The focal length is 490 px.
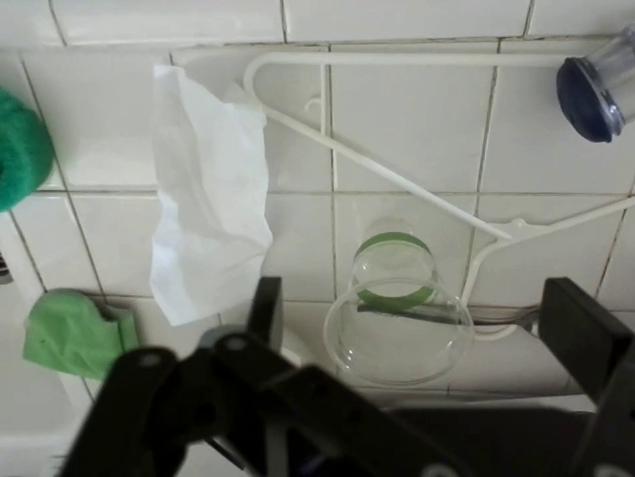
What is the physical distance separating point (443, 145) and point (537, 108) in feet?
0.220

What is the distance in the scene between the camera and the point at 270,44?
332mm

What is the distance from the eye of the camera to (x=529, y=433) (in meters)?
0.088

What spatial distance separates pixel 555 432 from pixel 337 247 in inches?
12.95

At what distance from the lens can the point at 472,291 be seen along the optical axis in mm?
425

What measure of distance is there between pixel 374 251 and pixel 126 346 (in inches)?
10.46

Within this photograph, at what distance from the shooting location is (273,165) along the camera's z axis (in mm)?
380

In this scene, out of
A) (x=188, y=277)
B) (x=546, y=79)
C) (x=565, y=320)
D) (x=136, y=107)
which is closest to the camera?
(x=565, y=320)

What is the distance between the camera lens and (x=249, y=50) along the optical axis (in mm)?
335

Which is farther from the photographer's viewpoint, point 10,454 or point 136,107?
point 10,454

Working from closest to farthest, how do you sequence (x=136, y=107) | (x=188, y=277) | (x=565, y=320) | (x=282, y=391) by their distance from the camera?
(x=282, y=391), (x=565, y=320), (x=136, y=107), (x=188, y=277)

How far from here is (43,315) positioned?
478mm

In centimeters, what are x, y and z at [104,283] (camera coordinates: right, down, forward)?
(-20.2, 4.3, 46.3)

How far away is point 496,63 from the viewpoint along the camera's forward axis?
1.050 feet

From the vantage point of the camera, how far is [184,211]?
1.264 feet

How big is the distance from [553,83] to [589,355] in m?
0.252

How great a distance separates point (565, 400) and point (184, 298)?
13.98 inches

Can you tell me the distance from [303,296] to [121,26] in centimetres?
25.8

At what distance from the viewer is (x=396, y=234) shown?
1.289 ft

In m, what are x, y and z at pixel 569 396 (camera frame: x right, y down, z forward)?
(0.233, 0.146, 0.447)

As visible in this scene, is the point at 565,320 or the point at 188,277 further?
the point at 188,277

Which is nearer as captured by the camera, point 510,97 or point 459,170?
point 510,97

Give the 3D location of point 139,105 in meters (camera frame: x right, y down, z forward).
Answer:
(-0.133, -0.099, 0.364)
